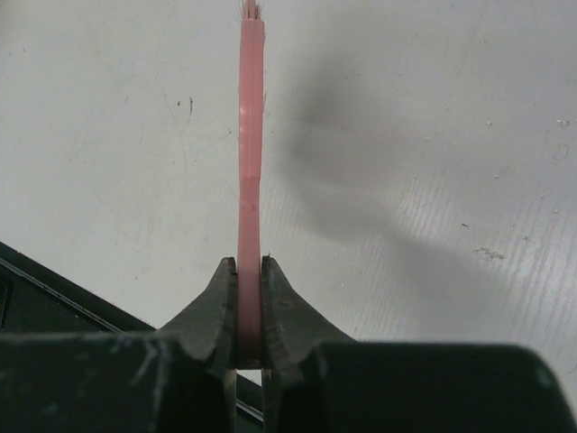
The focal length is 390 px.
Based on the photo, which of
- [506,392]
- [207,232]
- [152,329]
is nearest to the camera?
[506,392]

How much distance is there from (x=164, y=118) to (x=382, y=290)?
0.272 metres

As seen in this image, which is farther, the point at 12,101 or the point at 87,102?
the point at 12,101

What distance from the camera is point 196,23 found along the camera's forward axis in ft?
1.247

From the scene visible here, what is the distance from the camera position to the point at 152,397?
0.115ft

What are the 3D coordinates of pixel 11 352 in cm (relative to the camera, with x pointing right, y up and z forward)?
(-2.4, -1.2, 3.1)

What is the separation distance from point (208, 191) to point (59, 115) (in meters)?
0.256

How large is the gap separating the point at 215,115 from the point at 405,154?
0.590 ft

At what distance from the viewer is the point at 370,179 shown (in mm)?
309

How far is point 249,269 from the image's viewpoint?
13.7 centimetres

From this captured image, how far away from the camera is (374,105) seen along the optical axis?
30.8cm

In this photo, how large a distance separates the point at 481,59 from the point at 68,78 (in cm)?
45.3

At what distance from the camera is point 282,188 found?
33.9 centimetres

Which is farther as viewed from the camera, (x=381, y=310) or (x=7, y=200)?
(x=7, y=200)

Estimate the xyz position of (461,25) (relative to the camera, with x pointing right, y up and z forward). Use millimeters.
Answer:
(121, 135, 285)

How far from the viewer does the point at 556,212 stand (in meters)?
0.261

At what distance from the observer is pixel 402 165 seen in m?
0.299
